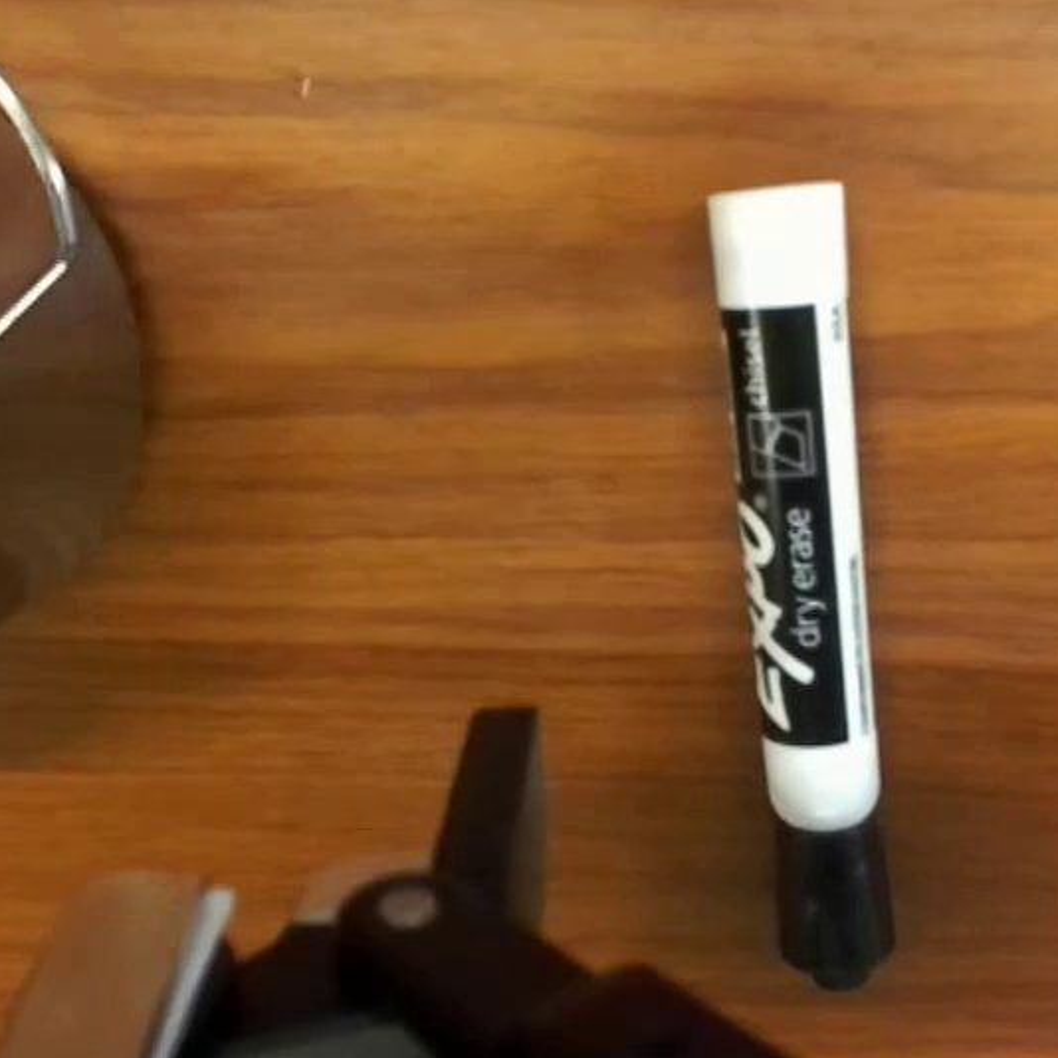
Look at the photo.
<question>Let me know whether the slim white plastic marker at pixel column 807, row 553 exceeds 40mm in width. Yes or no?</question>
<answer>No</answer>
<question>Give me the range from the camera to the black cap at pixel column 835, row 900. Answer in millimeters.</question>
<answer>Somewhere near 240mm.</answer>
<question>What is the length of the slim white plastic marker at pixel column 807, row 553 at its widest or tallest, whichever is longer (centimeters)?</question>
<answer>around 13.0cm</answer>
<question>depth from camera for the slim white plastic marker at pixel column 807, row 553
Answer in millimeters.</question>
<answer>The camera is 219mm from the slim white plastic marker at pixel column 807, row 553.</answer>
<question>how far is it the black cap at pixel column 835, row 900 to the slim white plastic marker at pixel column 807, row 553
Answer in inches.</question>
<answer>Roughly 2.4in in a straight line.</answer>
